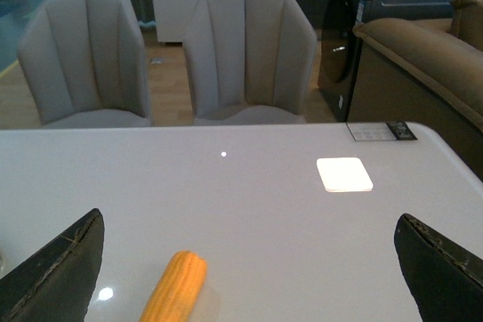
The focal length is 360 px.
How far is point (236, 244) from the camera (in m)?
0.531
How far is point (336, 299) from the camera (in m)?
0.453
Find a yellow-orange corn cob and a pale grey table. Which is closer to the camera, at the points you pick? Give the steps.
Yellow-orange corn cob: at (169, 301), depth ≈ 39.1 cm
Pale grey table: at (273, 221), depth ≈ 57.5 cm
Comparison: 39.1 < 57.5
Closer: yellow-orange corn cob
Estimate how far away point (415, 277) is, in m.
0.089
